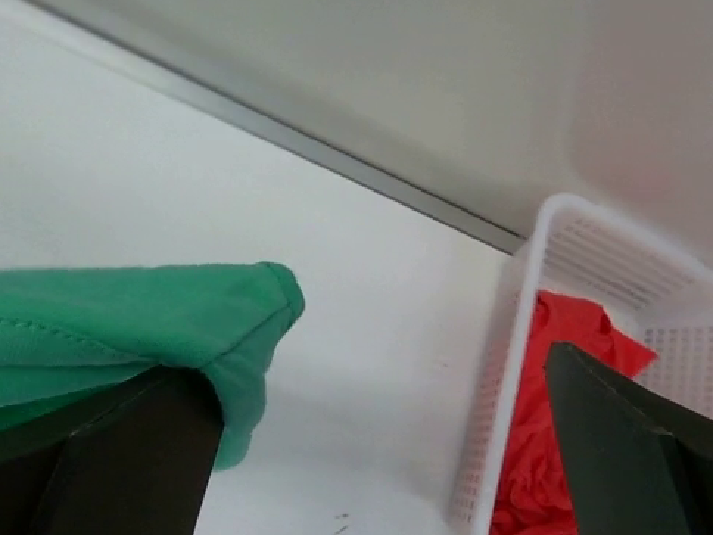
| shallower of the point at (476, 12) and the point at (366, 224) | the point at (476, 12) |
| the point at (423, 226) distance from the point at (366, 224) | 62 millimeters |
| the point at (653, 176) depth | 464 millimeters |
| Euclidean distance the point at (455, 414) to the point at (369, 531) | 131 millimeters |
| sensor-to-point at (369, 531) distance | 491 millimeters |
